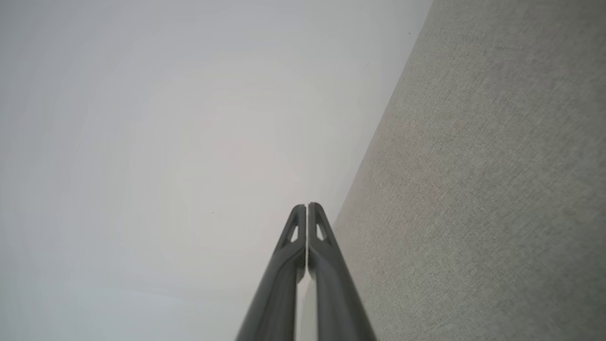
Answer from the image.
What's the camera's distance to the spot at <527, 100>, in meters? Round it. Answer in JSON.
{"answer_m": 0.15}

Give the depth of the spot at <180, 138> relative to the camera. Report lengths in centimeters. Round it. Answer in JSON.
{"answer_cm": 57}

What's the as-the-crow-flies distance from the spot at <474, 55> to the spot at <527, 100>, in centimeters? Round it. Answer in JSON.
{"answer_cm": 8}

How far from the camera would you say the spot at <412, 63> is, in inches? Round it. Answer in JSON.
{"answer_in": 12}

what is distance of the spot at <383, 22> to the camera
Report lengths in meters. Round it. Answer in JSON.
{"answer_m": 0.48}

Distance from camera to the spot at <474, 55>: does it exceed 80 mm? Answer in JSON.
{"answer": true}

